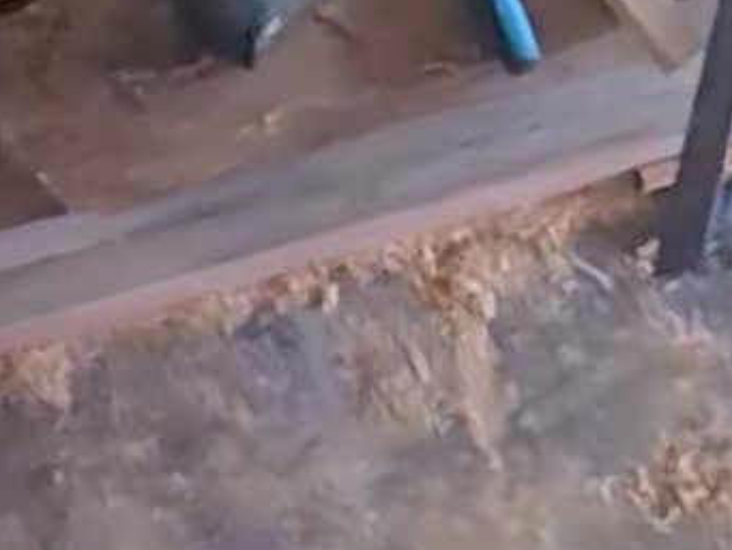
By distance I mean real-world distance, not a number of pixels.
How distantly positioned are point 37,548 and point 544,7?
63.3cm

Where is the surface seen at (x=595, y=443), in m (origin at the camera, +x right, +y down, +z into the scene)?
(0.210, 0.153, 1.409)

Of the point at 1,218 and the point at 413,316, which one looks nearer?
the point at 1,218

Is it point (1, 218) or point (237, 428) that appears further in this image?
point (237, 428)

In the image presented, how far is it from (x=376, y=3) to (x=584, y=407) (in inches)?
18.71

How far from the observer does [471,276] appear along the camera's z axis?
4.697 ft

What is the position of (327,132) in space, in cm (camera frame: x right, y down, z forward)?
(-3.0, -11.0, 114.2)

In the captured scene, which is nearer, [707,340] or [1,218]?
[1,218]

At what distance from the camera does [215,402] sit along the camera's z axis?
1373 millimetres

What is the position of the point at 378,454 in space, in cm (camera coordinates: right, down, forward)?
(1.0, 16.1, 137.9)

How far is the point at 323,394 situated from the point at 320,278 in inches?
4.25

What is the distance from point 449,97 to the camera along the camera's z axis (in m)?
1.155

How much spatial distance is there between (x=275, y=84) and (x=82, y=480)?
432 mm

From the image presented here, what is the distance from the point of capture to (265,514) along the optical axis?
1351mm

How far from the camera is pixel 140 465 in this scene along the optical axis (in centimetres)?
133.4

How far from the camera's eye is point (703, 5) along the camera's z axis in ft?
3.902

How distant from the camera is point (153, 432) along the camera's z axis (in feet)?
4.408

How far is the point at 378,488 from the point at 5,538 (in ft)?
1.093

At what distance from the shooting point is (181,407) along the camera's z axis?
4.462ft

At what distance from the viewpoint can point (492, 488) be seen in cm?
138.3

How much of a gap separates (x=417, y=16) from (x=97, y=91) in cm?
24.7
